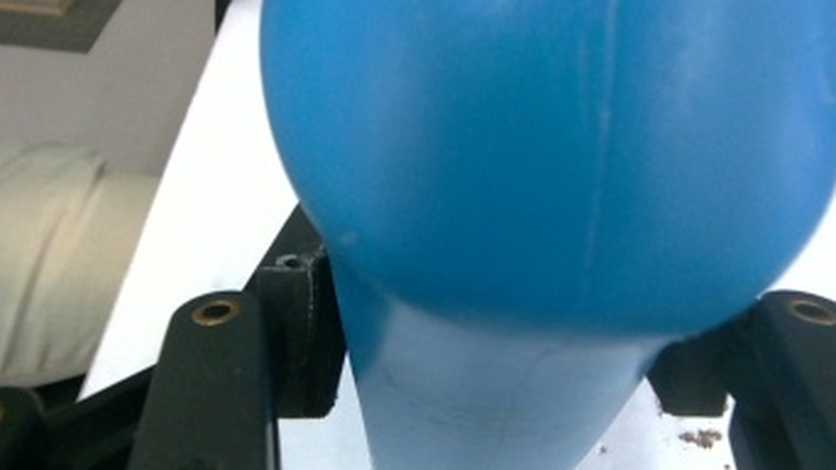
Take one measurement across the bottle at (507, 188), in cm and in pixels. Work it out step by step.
True size ≈ 5.5 cm
Edges: (294, 188), (834, 188)
Apparent size = 834 - 294 = 540 px
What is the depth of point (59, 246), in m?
0.366
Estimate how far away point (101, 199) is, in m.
0.388
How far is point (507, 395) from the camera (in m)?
0.069
